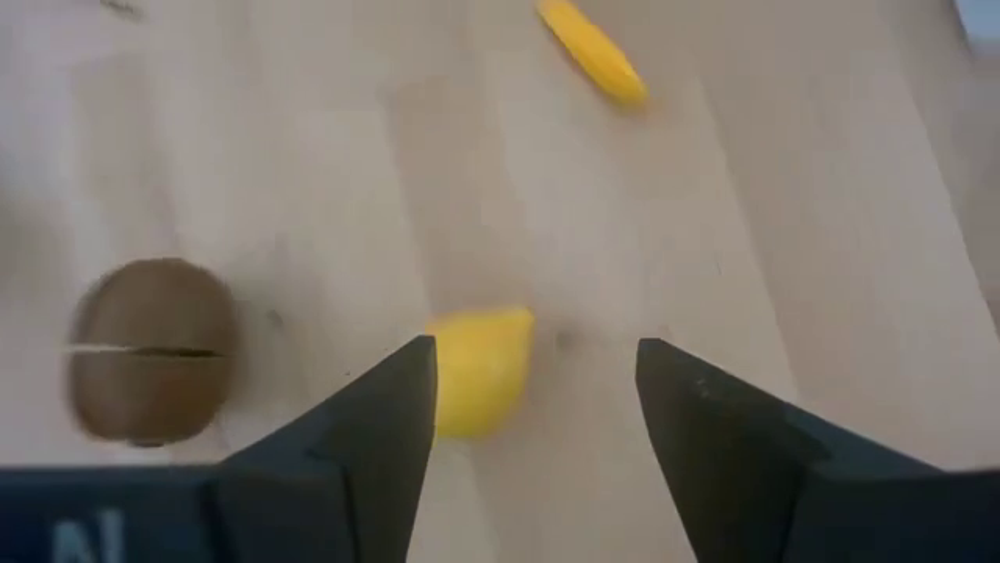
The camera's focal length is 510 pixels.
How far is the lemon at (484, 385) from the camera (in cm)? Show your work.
Actual size: about 4.5 cm
Edge pixels: (479, 311), (488, 433)
Size in the image = sqrt((488 - 479)^2 + (433 - 311)^2) = 122 px
Distance from the camera = focal length * actual size / size in the image = 510 * 4.5 / 122 = 18.8 cm
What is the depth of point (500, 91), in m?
0.232
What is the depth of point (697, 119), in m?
0.233
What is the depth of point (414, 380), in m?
0.080
